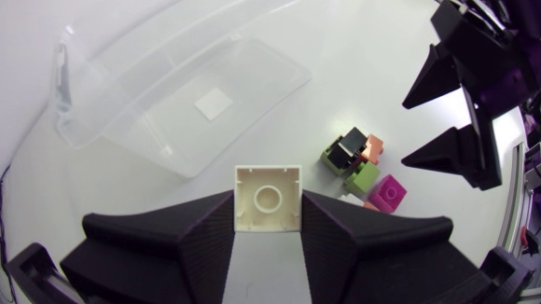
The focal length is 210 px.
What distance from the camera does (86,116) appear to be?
0.214 ft

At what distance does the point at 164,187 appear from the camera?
23.0 cm

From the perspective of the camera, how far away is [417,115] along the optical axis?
0.268 meters

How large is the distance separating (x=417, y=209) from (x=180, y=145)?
12.29 inches

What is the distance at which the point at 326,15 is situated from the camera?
0.363 metres

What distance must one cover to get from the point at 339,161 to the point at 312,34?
0.846 feet

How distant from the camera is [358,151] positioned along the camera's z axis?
200 millimetres

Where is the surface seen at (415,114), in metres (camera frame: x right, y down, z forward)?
(0.225, -0.054, 0.268)

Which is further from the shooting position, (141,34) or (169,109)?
(141,34)

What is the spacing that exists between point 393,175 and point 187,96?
298 millimetres

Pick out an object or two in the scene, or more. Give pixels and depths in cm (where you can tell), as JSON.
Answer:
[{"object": "clear container", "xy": [145, 98]}, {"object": "cream brick", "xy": [267, 196], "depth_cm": 10.2}]

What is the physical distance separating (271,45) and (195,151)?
0.701 feet

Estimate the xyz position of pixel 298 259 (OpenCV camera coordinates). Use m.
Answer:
(0.029, 0.113, 0.200)

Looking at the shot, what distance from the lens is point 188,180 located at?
234mm

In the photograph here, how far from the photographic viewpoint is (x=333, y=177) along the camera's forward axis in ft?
0.768

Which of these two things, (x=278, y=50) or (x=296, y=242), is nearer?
(x=296, y=242)

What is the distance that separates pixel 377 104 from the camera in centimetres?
27.4

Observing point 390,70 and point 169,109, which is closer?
point 169,109
